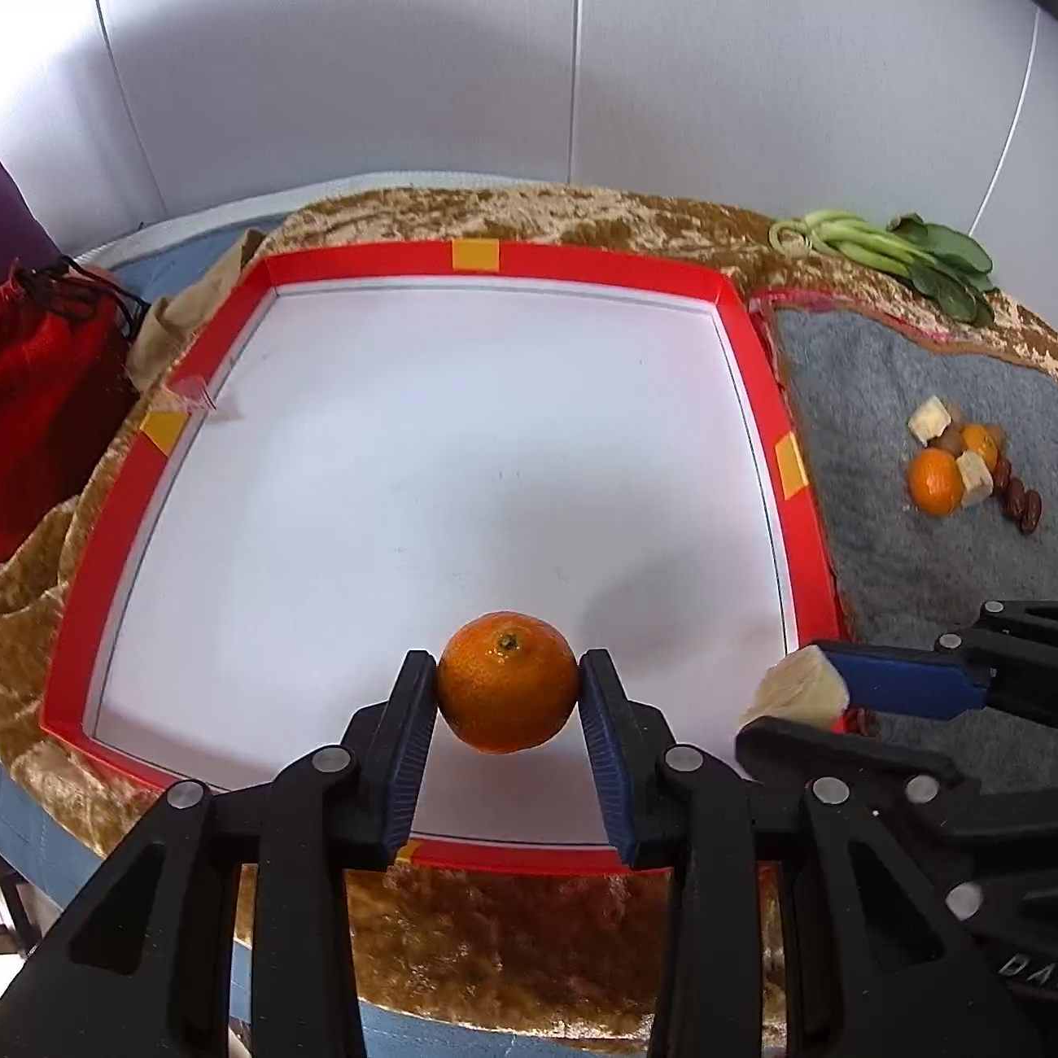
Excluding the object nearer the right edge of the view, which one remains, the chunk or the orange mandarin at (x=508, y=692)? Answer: the orange mandarin
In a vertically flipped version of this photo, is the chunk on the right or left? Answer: right
